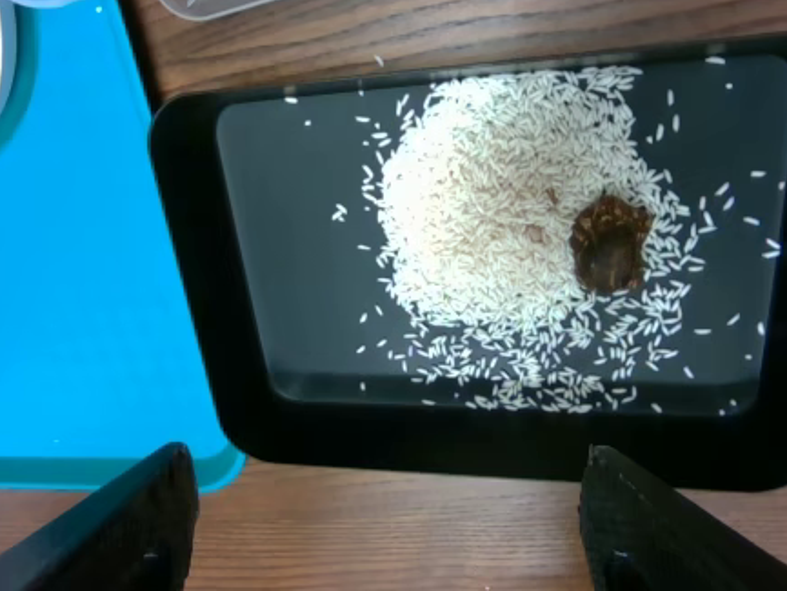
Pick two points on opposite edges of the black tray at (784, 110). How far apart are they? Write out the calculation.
Real size: about 19.2 cm
Opposite edges: (514, 63), (555, 477)
Size in the image = sqrt((555 - 514)^2 + (477 - 63)^2) = 416 px
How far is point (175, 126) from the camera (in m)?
0.255
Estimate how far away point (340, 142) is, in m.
0.270
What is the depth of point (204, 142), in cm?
27.6
